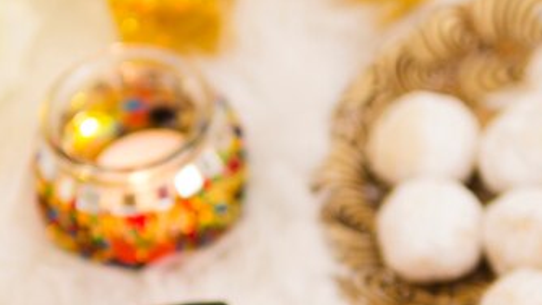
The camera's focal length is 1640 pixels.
the mosaic glass candle holder at [138, 158] depth estimate	26.3 inches
estimated depth of point [529, 153]	25.4 inches
range to point [508, 8]	28.0 inches
